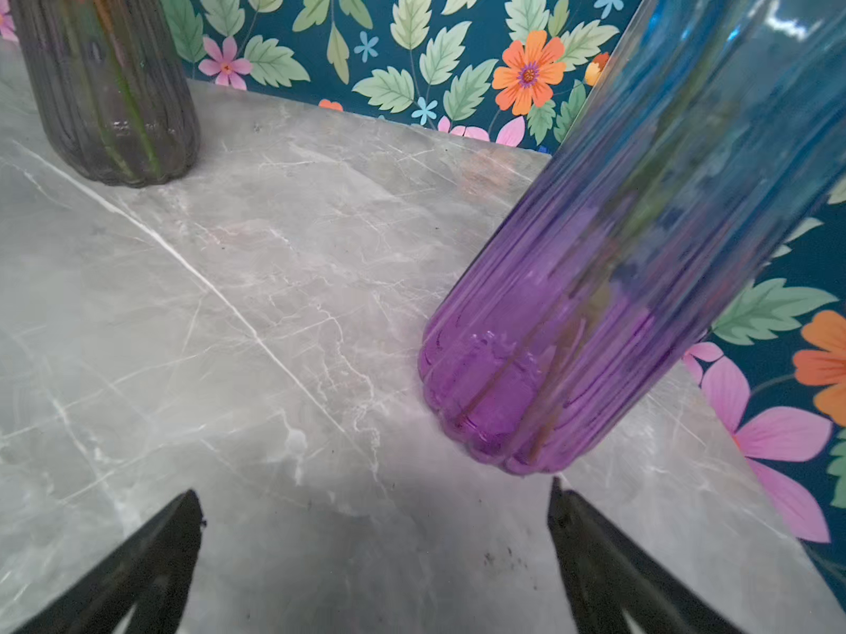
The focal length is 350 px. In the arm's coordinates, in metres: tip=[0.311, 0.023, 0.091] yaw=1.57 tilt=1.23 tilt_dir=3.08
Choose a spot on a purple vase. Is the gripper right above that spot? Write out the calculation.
Purple vase: at (558, 339)
Spot straight below the gripper: (338, 568)
Offset right in the picture ≈ 0.076 m
Offset up in the picture ≈ 0.059 m
Picture right, in the arm's axes = (cos(yaw), sin(yaw)) = (cos(1.57), sin(1.57)) = (0.001, 1.000)
Picture up, in the arm's axes = (-sin(yaw), cos(yaw)) = (-1.000, 0.001)
Move = offset right × picture right + offset up × picture up = 0.076 × (0.001, 1.000) + 0.059 × (-1.000, 0.001) = (-0.059, 0.076) m
Target = tip + move = (0.311, 0.023) + (-0.059, 0.076) = (0.252, 0.099) m
Length of the move = √((-0.059)² + 0.076²) = 0.096 m
Lined up (within 0.02 m)? 0.096 ≥ 0.02, so no
